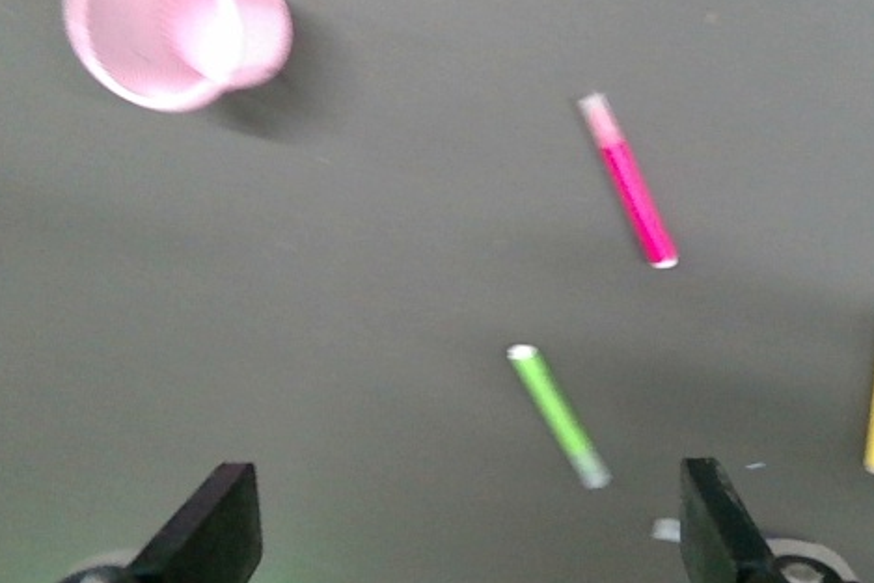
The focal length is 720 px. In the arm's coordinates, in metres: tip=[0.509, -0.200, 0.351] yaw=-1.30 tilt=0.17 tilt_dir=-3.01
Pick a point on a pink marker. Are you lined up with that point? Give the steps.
Pink marker: pixel (658, 246)
Spot straight below the gripper: (515, 192)
Offset right in the image ≈ 0.099 m
Offset up in the image ≈ -0.038 m
Image right, in the arm's axes = (cos(yaw), sin(yaw)) = (cos(-1.30), sin(-1.30)) = (0.267, -0.964)
Image up, in the arm's axes = (-sin(yaw), cos(yaw)) = (0.964, 0.267)
Move = offset right · image right + offset up · image up = 0.099 · (0.267, -0.964) + (-0.038) · (0.964, 0.267) = (-0.010, -0.106) m
Target = tip + move = (0.509, -0.200) + (-0.010, -0.106) = (0.499, -0.306) m
Distance to move = √((-0.010)² + (-0.106)²) = 0.106 m
Lined up (within 0.02 m)? 0.106 ≥ 0.02, so no
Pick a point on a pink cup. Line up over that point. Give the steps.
Pink cup: pixel (174, 27)
Spot straight below the gripper: (515, 192)
Offset right in the image ≈ -0.225 m
Offset up in the image ≈ 0.117 m
Image right, in the arm's axes = (cos(yaw), sin(yaw)) = (cos(-1.30), sin(-1.30)) = (0.267, -0.964)
Image up, in the arm's axes = (-sin(yaw), cos(yaw)) = (0.964, 0.267)
Move = offset right · image right + offset up · image up = -0.225 · (0.267, -0.964) + 0.117 · (0.964, 0.267) = (0.053, 0.248) m
Target = tip + move = (0.509, -0.200) + (0.053, 0.248) = (0.562, 0.048) m
Distance to move = √(0.053² + 0.248²) = 0.254 m
Already lined up (within 0.02 m)? 0.254 ≥ 0.02, so no
